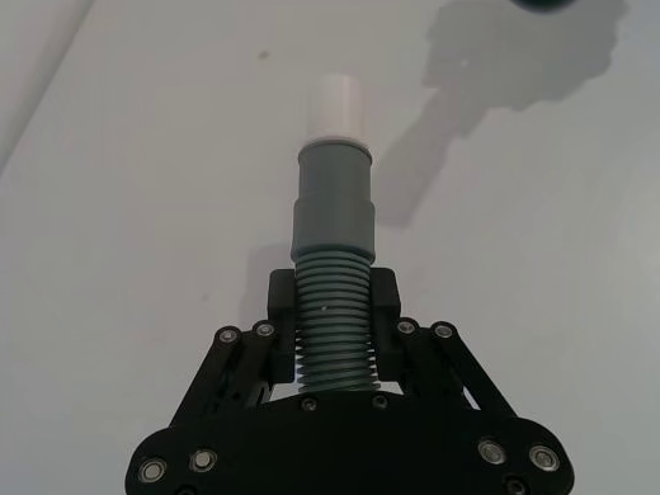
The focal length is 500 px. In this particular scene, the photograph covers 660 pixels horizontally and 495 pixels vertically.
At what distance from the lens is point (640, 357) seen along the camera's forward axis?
21.5 cm

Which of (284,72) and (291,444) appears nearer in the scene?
(291,444)

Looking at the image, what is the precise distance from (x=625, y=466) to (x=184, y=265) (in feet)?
0.80

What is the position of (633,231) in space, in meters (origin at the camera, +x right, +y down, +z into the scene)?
(0.139, -0.007, 0.231)

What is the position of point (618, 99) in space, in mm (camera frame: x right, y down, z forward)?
(145, -75, 251)

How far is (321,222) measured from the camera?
15.9cm

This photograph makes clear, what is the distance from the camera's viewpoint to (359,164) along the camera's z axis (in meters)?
0.17

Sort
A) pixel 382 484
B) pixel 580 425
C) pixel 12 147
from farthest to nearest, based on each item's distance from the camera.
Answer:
pixel 12 147
pixel 580 425
pixel 382 484

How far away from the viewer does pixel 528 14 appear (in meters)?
0.28

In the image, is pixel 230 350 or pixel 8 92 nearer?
pixel 230 350

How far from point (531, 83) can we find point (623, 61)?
0.148 feet

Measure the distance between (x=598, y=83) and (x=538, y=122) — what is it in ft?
0.12

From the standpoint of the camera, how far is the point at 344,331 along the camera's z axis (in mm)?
151

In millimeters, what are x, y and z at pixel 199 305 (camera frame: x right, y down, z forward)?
(-77, 34, 294)

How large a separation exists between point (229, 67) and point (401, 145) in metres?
0.15

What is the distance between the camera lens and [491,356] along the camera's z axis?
23.0 cm

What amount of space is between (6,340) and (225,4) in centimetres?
28.2

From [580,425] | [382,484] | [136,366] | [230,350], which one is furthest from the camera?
[136,366]

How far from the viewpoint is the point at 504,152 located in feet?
0.86

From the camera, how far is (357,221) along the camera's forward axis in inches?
6.34

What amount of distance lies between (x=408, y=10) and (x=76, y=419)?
32.1 cm

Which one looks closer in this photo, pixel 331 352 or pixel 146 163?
pixel 331 352

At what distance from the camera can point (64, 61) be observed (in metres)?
0.40
